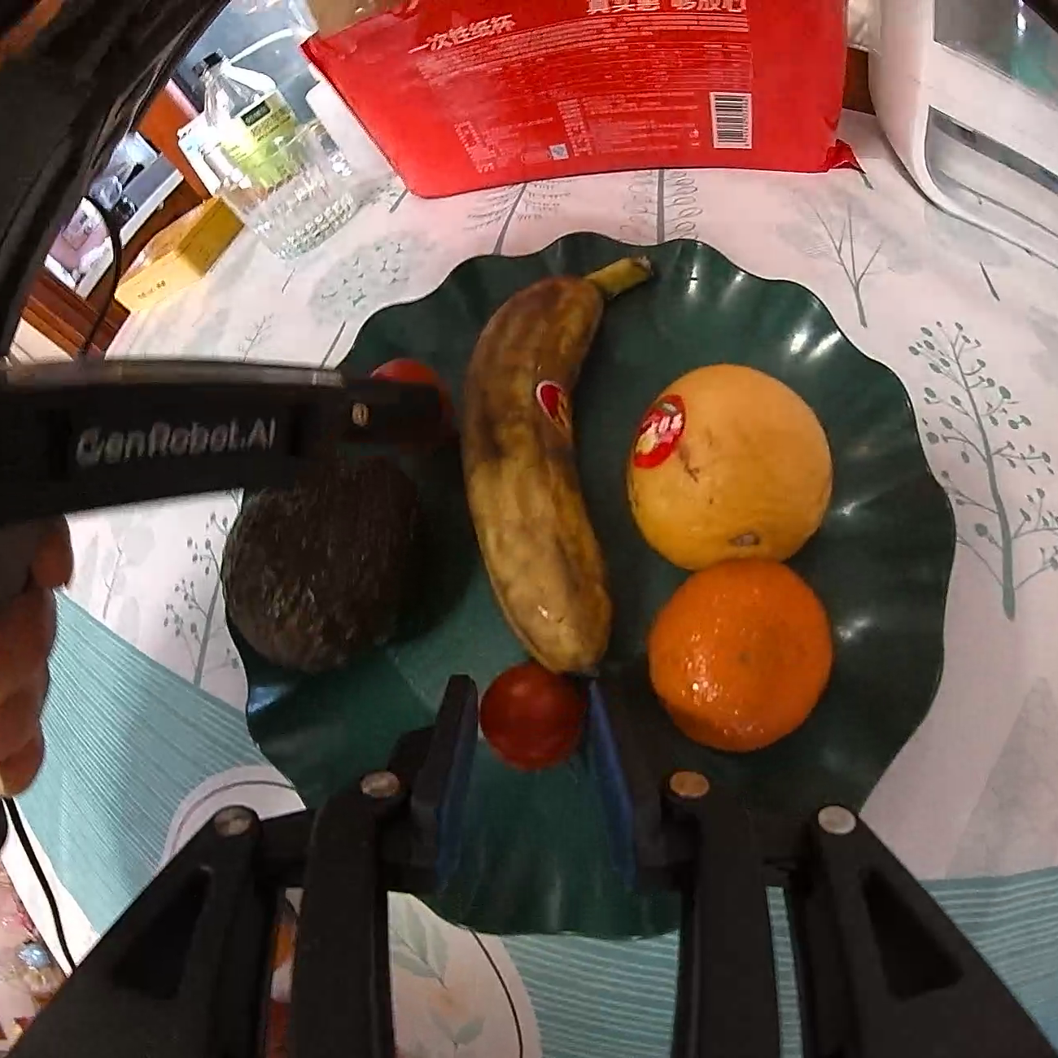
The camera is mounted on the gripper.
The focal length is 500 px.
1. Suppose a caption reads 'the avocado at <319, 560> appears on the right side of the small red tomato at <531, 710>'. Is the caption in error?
yes
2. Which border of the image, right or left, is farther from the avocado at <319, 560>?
right
